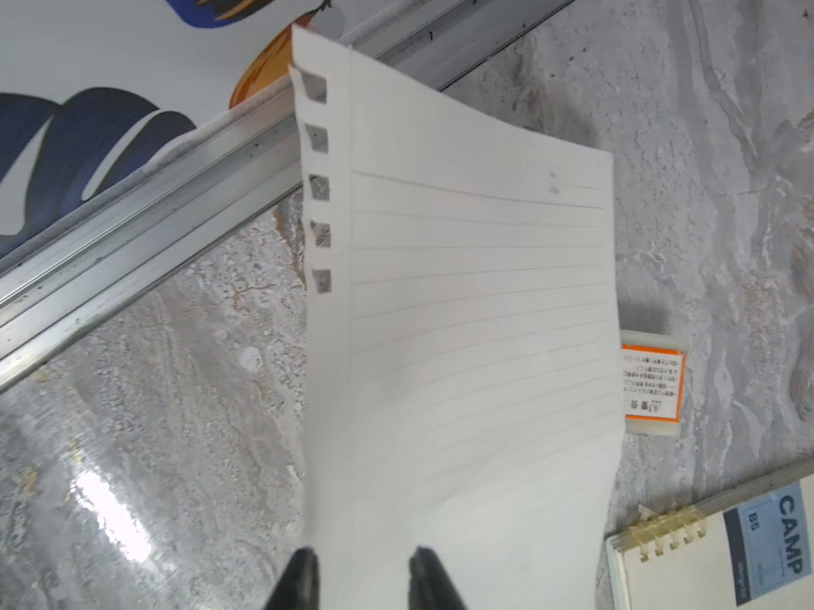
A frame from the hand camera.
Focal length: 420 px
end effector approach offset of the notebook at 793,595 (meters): 0.099
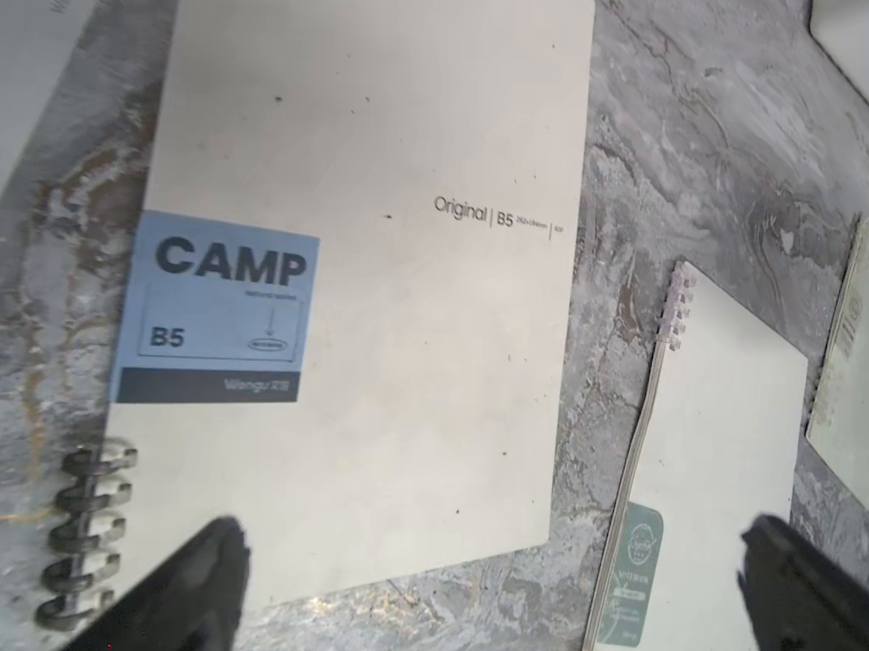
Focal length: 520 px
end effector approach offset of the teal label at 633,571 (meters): 0.126
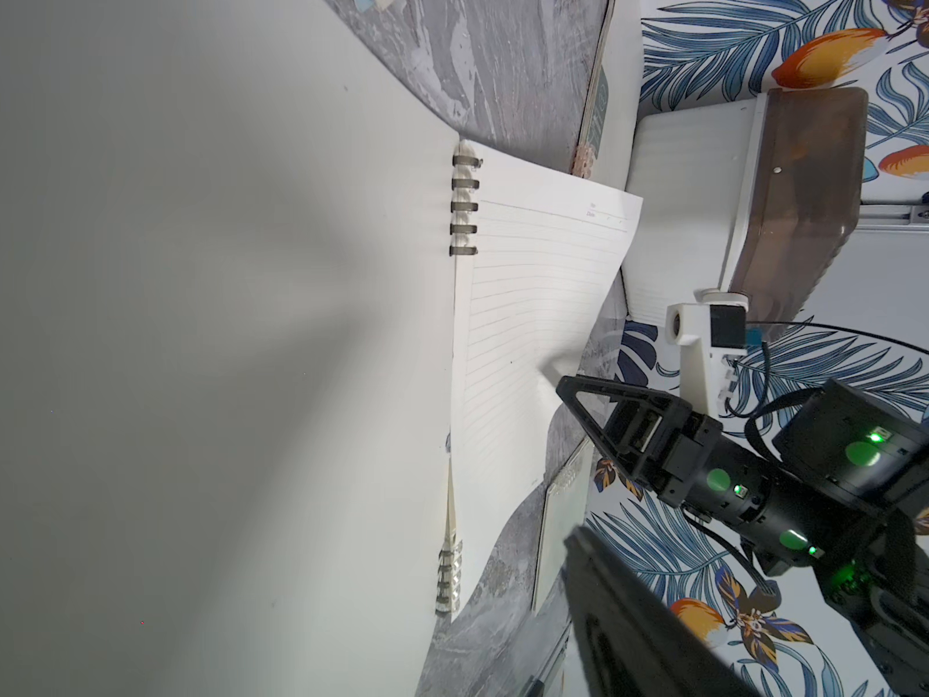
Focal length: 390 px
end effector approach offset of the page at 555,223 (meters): 0.240
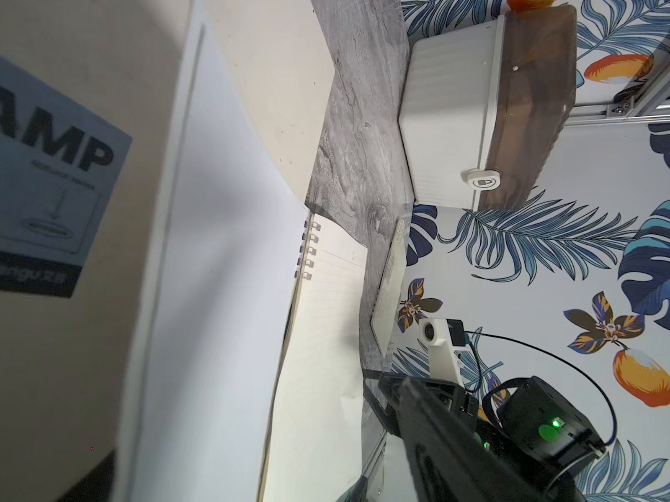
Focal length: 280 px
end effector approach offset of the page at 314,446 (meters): 0.104
